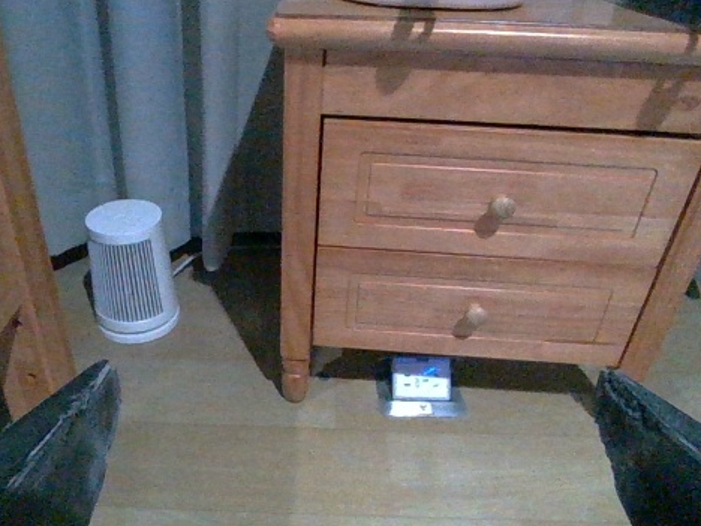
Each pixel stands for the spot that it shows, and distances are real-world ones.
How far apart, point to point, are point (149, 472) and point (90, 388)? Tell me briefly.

Around 0.664 m, point to point.

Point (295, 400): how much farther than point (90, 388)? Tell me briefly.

0.706 m farther.

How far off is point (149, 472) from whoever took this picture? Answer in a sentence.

I'd say 0.680 m.

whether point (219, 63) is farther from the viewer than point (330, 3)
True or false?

True

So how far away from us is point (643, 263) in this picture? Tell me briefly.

About 0.683 m from the camera.

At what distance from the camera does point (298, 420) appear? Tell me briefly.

Depth: 0.768 m.

